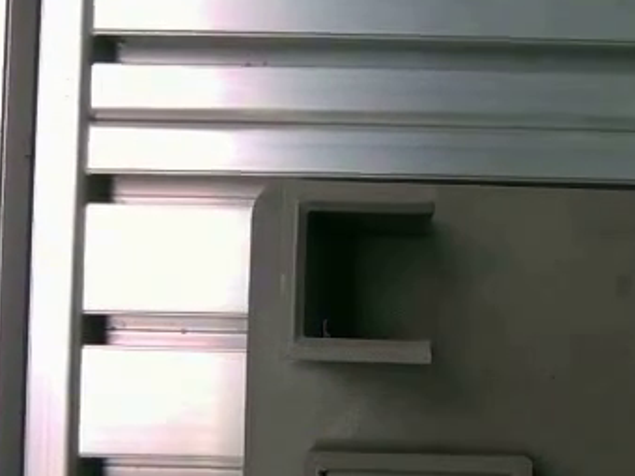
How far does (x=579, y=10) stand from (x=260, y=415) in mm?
145

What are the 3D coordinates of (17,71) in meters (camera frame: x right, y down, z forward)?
(-0.085, -0.047, 0.225)

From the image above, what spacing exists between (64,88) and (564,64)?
0.143 metres

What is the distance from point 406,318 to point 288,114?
0.067 metres

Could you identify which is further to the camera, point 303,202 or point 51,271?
point 51,271

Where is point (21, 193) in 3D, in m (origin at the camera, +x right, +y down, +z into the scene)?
(-0.083, -0.012, 0.220)

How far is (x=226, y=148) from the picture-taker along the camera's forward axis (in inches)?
8.49

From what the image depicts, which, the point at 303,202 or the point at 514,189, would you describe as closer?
the point at 303,202

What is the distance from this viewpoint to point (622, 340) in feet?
0.625

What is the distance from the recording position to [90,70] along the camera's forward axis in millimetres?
224

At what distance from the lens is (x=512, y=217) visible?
19.8cm

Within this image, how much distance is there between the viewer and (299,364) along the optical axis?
0.198 m

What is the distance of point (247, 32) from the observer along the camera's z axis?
21.9 cm

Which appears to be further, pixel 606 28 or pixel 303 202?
pixel 606 28

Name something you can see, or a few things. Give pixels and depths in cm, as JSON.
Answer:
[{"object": "matte grey fixture plate", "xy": [596, 417], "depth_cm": 18.8}]

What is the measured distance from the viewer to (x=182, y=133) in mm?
218

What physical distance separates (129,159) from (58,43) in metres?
0.039

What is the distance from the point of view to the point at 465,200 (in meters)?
0.200
